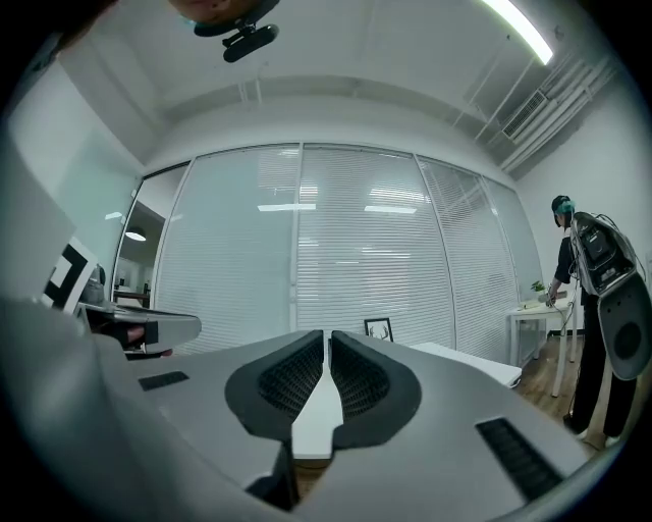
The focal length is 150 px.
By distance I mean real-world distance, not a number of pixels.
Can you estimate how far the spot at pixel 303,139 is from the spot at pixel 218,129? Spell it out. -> one hundred eleven centimetres
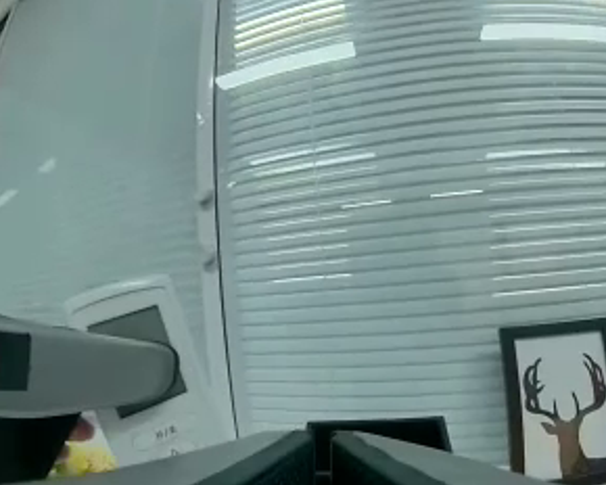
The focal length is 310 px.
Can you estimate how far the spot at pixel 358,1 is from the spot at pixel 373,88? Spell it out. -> nineteen centimetres
